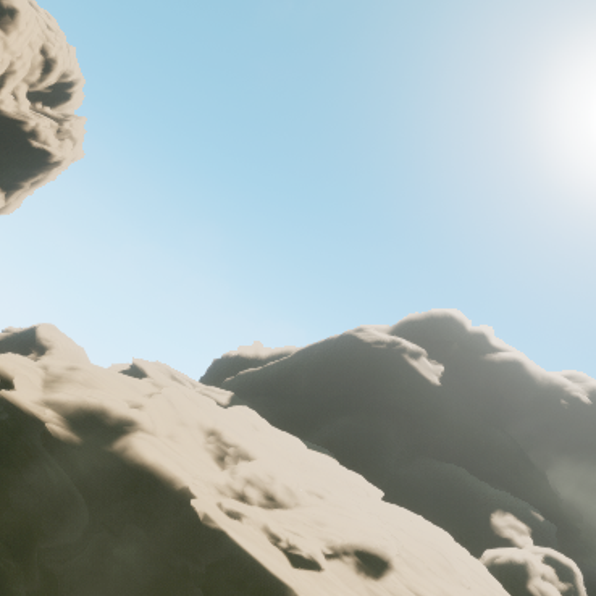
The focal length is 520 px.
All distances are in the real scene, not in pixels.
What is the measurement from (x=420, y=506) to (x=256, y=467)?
88.2 ft

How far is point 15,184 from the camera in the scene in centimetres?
6896

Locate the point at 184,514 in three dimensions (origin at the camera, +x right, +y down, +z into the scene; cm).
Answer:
(-423, 831, 1924)

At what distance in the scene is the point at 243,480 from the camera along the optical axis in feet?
74.6

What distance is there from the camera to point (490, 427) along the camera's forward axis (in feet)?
190

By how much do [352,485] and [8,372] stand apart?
22.4 meters

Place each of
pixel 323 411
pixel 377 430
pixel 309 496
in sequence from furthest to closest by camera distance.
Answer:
pixel 323 411
pixel 377 430
pixel 309 496

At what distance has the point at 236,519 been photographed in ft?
65.3

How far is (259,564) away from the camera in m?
17.2

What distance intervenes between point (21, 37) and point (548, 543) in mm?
70598

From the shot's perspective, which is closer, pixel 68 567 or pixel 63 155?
pixel 68 567

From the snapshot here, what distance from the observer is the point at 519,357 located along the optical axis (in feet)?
224

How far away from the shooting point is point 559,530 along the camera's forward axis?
5071cm

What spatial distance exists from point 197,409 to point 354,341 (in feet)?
121

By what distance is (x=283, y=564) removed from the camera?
1796 centimetres

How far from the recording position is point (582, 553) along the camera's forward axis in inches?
1965

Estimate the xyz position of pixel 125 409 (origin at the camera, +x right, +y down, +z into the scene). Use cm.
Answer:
(-786, 528, 2393)

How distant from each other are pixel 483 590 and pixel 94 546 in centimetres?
1935

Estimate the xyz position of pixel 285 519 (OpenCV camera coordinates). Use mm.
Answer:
(-493, 9495, 21250)

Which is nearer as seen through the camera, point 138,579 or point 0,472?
point 138,579

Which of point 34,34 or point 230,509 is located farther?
point 34,34

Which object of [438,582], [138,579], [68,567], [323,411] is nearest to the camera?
[138,579]

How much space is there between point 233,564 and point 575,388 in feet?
201
